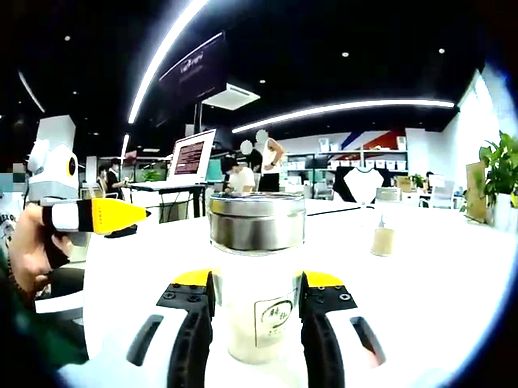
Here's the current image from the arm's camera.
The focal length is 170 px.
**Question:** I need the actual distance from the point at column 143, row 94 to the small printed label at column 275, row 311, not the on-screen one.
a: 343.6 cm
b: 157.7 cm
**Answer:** a

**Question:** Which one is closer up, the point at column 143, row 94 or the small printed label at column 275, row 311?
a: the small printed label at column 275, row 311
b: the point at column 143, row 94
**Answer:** a

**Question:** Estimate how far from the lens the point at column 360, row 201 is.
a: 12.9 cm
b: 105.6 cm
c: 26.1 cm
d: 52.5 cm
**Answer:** b

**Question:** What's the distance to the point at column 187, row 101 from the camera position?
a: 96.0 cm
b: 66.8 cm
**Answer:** b

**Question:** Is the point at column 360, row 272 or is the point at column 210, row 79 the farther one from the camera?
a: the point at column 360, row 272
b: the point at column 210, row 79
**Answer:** b

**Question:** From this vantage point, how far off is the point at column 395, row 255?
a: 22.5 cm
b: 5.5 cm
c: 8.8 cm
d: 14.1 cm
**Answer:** a

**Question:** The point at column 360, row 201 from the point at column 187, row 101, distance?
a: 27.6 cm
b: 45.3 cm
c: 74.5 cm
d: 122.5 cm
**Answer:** d

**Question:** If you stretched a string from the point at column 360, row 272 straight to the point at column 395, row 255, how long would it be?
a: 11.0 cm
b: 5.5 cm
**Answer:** a

